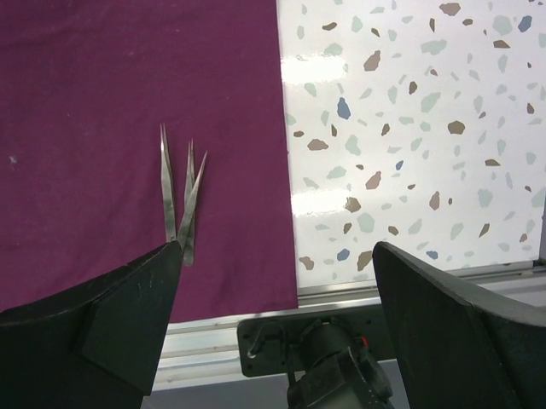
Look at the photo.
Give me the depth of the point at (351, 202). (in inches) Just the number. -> 14.1
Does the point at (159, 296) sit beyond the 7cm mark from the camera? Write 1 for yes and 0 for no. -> 1
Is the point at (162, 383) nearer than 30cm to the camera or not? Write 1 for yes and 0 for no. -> 0
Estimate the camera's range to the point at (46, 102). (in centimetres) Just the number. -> 30.8
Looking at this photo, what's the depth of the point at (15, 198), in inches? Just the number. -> 12.8
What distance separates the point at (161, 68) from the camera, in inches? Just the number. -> 12.2
